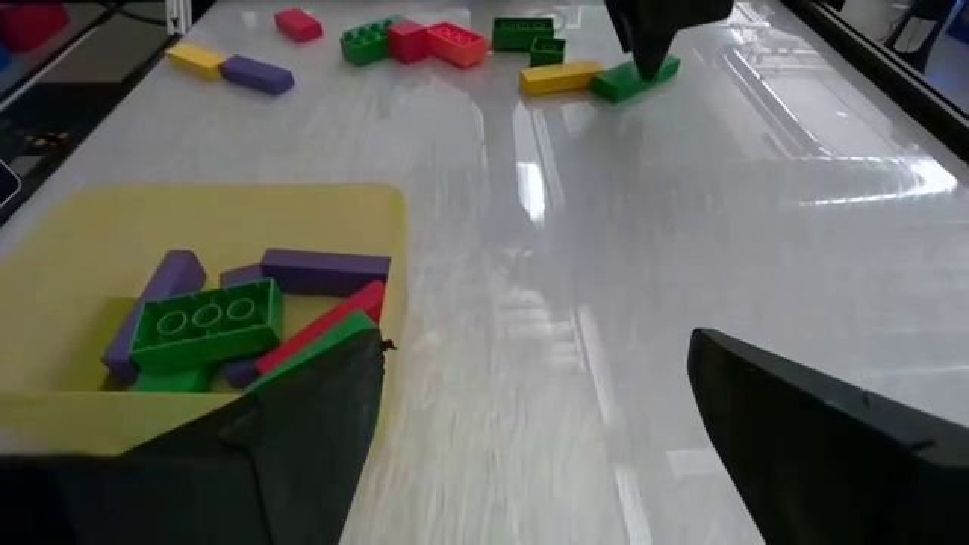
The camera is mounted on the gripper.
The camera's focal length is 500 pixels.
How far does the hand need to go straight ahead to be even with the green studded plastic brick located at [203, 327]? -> Roughly 12.2 centimetres ahead of the tips.
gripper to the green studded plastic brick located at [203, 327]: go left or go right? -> The green studded plastic brick located at [203, 327]? left.
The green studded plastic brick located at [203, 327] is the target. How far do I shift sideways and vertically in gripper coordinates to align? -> Move 14.8 centimetres left and 5.4 centimetres down.
